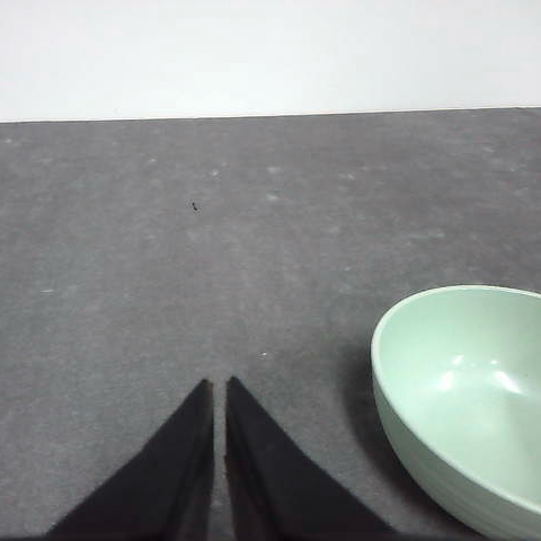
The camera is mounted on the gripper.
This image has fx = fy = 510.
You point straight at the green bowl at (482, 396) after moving 0.141 metres to the right and 0.090 metres down.
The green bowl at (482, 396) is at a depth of 0.279 metres.
